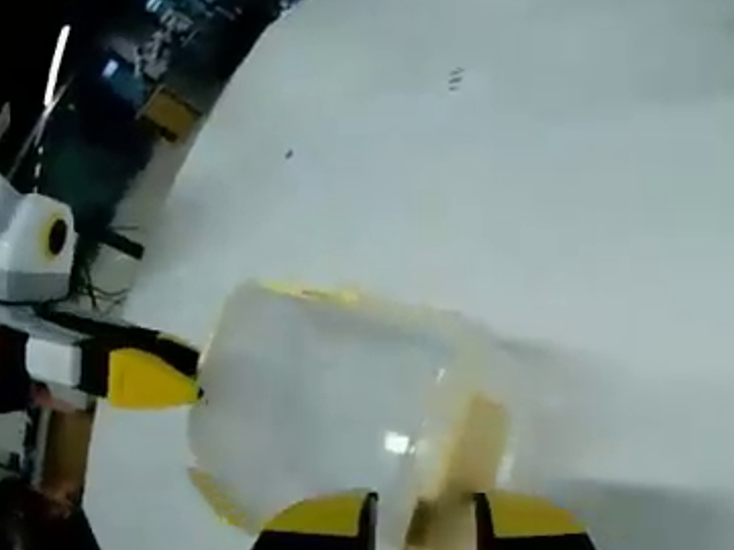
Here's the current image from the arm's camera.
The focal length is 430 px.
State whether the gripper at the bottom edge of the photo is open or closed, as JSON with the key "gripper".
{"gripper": "open"}

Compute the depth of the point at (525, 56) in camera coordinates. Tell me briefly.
27.9 cm.

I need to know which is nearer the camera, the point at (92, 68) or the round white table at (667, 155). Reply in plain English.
The round white table at (667, 155), by the look of it.

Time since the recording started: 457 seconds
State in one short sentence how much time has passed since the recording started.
457 seconds have passed since the recording started.

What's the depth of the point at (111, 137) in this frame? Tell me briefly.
Depth: 468.8 cm.

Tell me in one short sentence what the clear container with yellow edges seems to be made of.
It seems to be made of clear plastic.

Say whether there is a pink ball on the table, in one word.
No

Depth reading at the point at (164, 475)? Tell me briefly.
39.5 cm or so.

